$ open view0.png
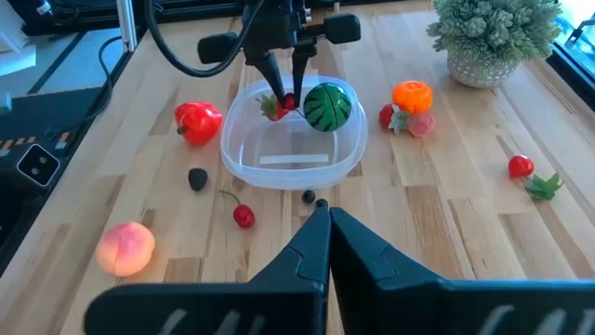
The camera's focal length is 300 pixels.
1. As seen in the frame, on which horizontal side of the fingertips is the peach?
left
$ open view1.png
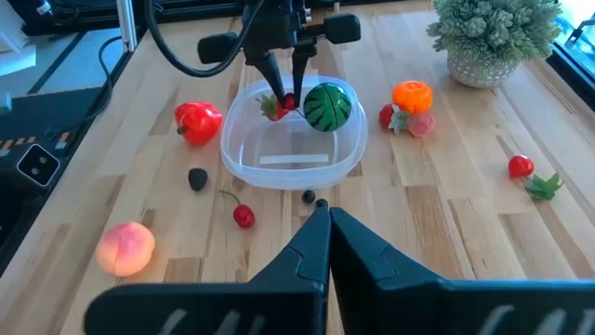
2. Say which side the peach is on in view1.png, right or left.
left
